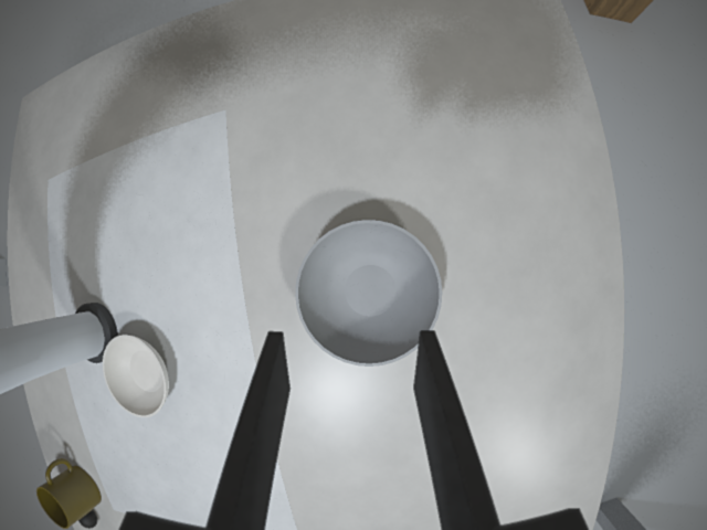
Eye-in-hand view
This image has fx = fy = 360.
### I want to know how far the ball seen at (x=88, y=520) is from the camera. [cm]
41.7

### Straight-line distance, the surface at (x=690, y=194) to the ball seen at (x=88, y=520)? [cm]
215.6

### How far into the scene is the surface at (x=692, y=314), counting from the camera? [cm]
101.6

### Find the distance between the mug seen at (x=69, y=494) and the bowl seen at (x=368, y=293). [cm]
61.2

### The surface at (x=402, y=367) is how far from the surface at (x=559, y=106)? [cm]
38.1

